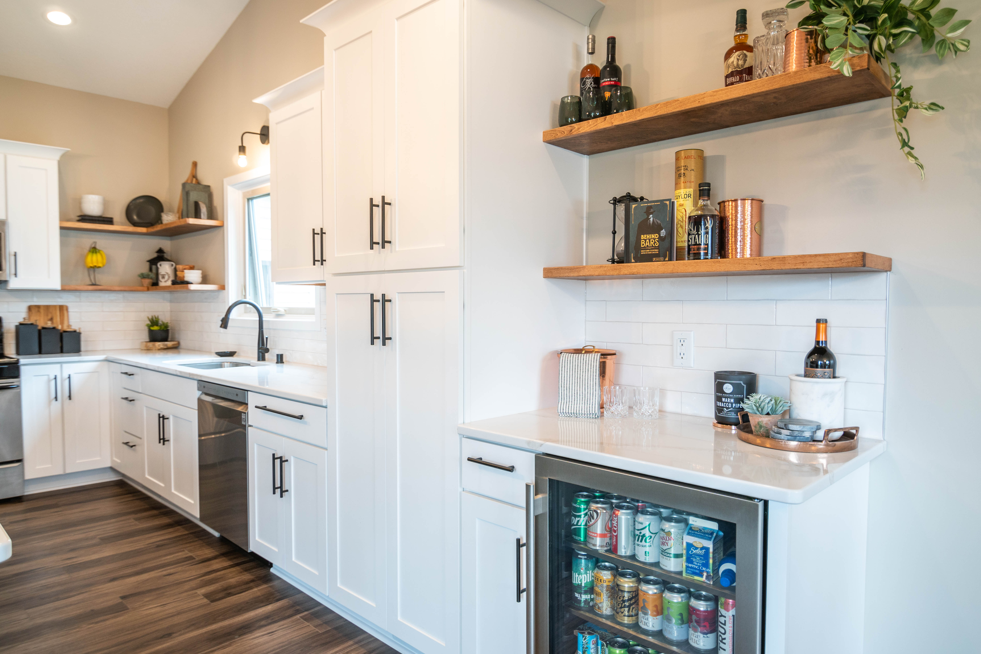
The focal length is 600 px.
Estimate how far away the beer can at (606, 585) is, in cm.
157.0
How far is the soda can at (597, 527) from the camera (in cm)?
157.3
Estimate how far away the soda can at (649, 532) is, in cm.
146.7
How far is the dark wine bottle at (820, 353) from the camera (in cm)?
162.2
